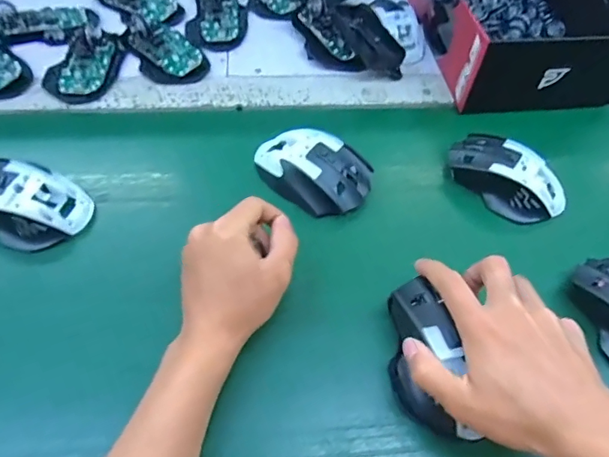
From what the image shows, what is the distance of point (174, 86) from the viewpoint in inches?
20.69

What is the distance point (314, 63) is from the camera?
55.6 cm

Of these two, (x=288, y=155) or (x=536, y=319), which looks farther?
(x=288, y=155)

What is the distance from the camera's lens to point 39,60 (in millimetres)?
537

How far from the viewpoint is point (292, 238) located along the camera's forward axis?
14.04 inches

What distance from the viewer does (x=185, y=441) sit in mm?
286

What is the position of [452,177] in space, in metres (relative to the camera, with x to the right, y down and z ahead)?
(0.147, -0.050, 0.464)

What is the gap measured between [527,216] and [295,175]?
221 mm

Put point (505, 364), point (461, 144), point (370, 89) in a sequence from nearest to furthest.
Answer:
point (505, 364) < point (461, 144) < point (370, 89)

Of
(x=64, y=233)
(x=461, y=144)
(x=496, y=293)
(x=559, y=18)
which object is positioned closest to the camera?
(x=496, y=293)

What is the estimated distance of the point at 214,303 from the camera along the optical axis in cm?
32.3

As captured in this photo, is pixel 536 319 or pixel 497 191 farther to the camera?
pixel 497 191

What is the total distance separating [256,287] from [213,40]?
367 mm

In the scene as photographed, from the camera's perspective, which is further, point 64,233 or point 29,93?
point 29,93

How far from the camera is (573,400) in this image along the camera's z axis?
0.264 m

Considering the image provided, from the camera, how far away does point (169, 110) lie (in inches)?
20.09

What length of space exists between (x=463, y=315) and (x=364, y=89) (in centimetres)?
31.6

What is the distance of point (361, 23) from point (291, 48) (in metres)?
0.091

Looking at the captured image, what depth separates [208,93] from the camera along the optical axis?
522 mm

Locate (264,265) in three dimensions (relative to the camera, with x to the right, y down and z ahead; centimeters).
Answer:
(-2.8, 2.6, 33.4)

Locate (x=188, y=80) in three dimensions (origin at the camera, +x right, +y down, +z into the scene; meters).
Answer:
(-0.129, -0.165, 0.532)

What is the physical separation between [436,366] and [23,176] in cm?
36.5

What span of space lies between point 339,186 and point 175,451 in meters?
0.252
